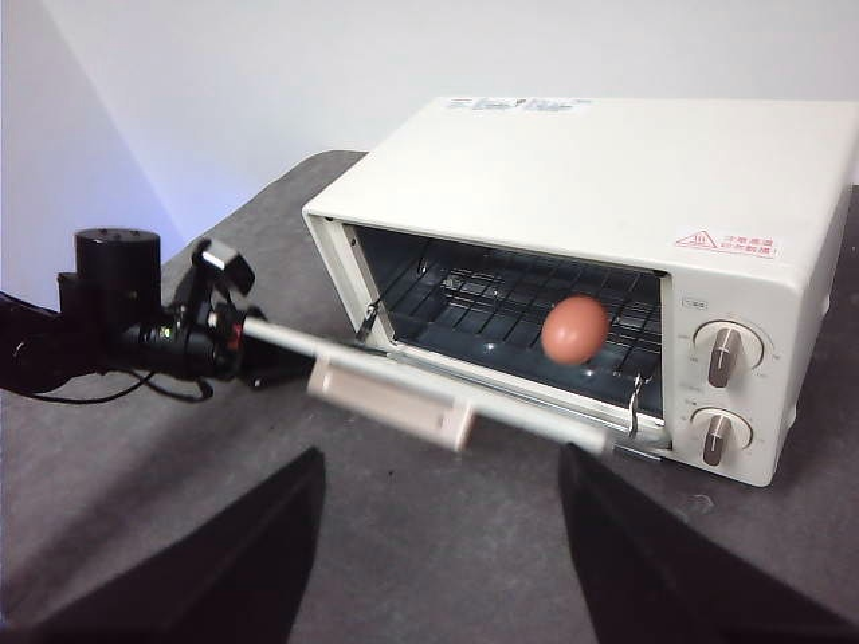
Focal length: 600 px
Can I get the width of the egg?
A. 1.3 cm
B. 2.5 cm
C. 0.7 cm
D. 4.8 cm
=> D. 4.8 cm
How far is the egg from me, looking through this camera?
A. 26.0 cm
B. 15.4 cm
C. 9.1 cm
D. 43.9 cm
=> D. 43.9 cm
